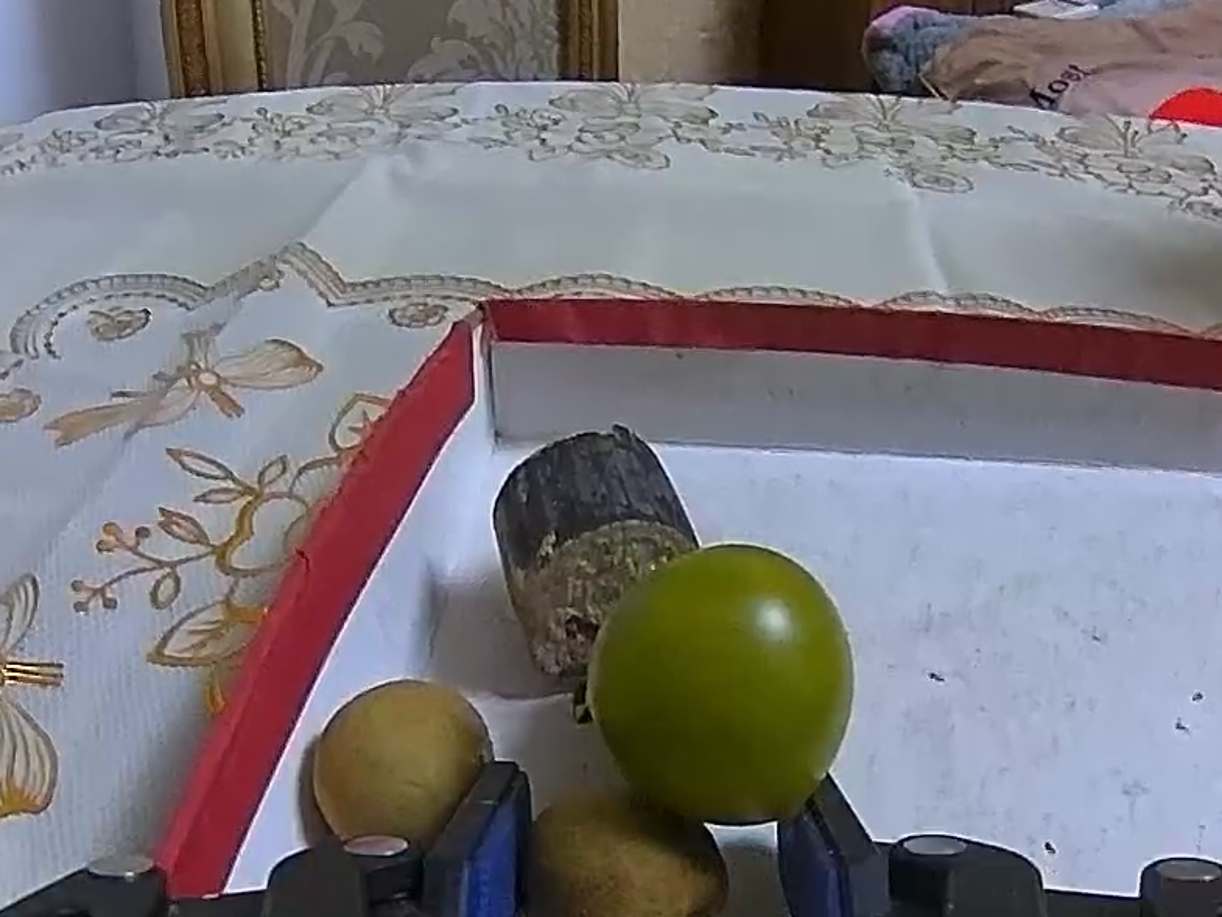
<question>Sweeping your eyes across from the right edge, would the red-rimmed white tray located at (1074, 547) be seen before or after the midpoint?
Options: before | after</question>
<answer>before</answer>
<question>To slip past the red-rimmed white tray located at (1074, 547) without contact, should the gripper travel along the left or right part of the frame?
Options: left | right</question>
<answer>left</answer>
